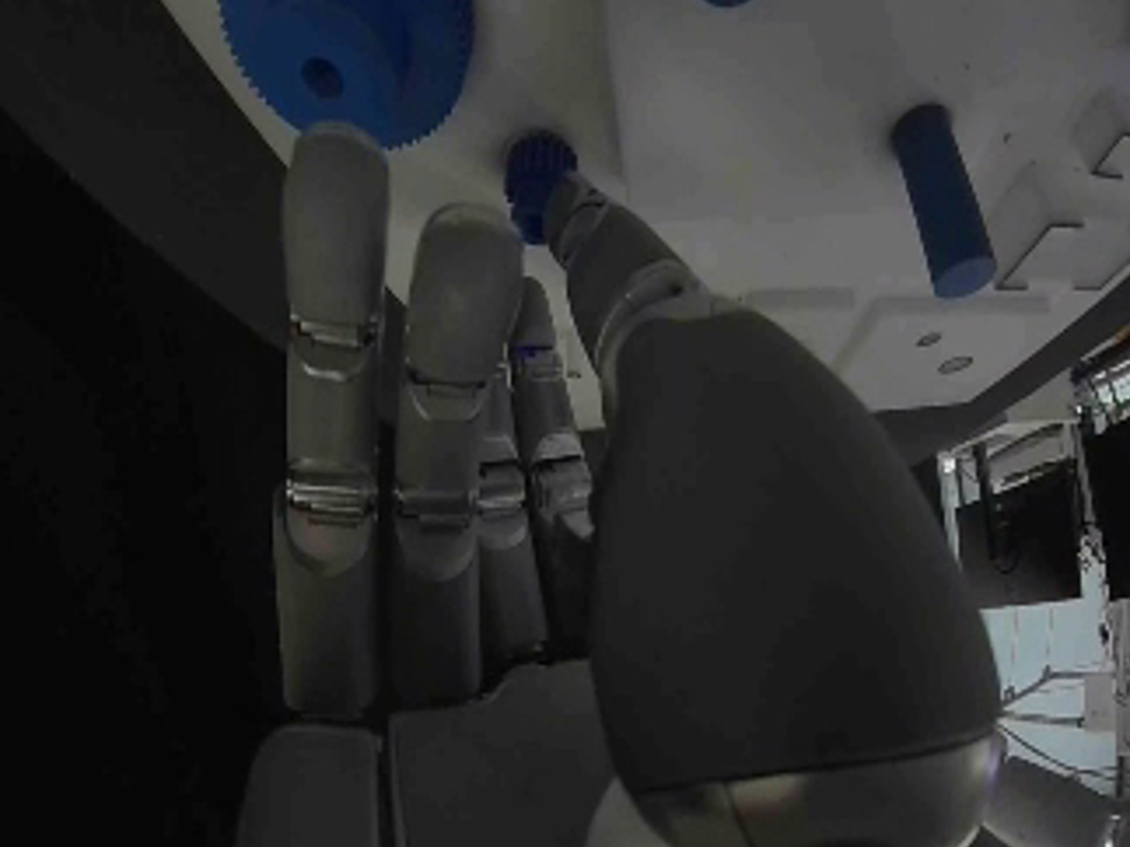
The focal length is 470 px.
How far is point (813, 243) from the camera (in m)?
0.17
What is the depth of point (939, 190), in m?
0.09
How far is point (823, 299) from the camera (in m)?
0.20
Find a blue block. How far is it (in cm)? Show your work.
Location: (939, 190)
Edges: (916, 110), (970, 292)
Size in pixels = sqrt((970 - 916)^2 + (292 - 110)^2) = 190 px
Real size ≈ 3.9 cm
Distance from the camera = focal length * real size / size in pixels = 470 * 3.9 / 190 = 9.6 cm
